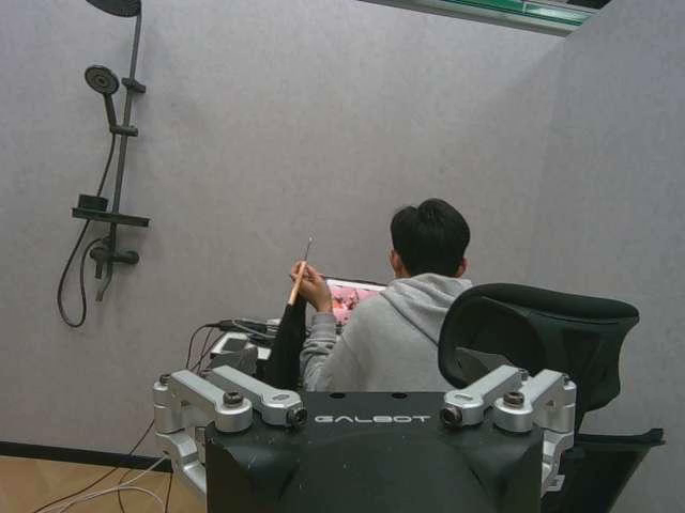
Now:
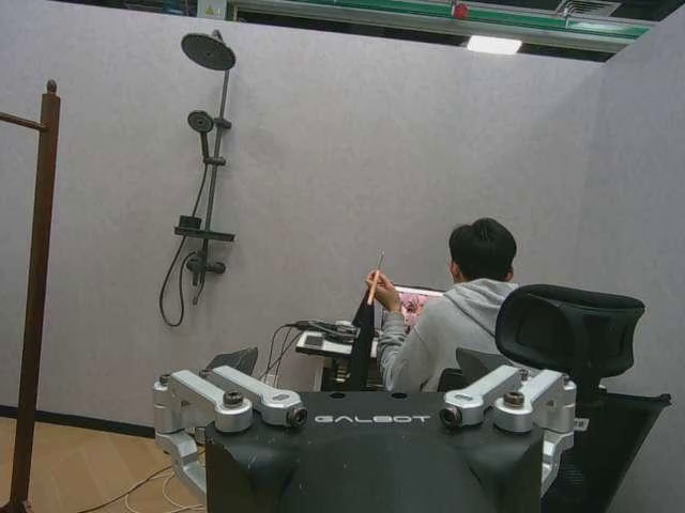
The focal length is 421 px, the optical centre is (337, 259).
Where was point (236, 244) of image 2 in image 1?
[151, 230]
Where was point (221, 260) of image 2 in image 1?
[133, 248]
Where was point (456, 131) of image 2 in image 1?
[406, 106]
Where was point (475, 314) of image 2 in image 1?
[417, 319]
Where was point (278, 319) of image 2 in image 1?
[201, 317]
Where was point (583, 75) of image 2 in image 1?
[543, 49]
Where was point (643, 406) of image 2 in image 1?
[628, 449]
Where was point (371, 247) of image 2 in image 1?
[310, 235]
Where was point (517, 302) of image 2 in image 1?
[471, 308]
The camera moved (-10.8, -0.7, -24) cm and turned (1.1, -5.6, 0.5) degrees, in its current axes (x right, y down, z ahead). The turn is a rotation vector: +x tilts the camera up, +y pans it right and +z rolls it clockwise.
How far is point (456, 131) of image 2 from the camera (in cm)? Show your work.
In image 1: (406, 106)
Lens distortion: small
With the camera's turn undone = (406, 106) rotated by (-1.1, 5.6, -0.5) degrees = (447, 111)
Disparity in y = 111 - 131 = -20 px
Pixels from centre = 111 - 259 = -148 px
Depth = (focal length * move down - pixels from centre * move ahead) / disparity = (421 * (-0.7) - (-148) * (-24)) / (-20) = (-294.7 - 3552) / (-20) = -3846.7 / (-20) = 192.3 cm
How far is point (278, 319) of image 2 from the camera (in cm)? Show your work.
In image 1: (201, 317)
Lens distortion: small
With the camera's turn undone = (201, 317) rotated by (-1.1, 5.6, -0.5) degrees = (245, 325)
Disparity in x = 245 - 278 = -33 px
Pixels from centre = 245 - 337 = -92 px
Depth = (focal length * move right - pixels from centre * move ahead) / disparity = (421 * (-10.8) - (-92) * (-24)) / (-33) = (-4546.8 - 2208) / (-33) = -6754.8 / (-33) = 204.7 cm
